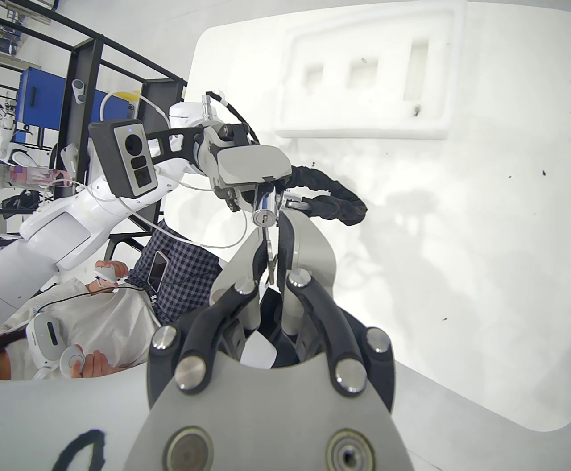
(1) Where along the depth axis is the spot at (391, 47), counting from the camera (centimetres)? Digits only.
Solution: 32.9
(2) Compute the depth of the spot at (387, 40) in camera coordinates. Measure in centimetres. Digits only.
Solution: 33.1
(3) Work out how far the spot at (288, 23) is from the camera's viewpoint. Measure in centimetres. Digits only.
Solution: 44.0
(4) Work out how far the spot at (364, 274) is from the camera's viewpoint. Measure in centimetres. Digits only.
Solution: 39.5
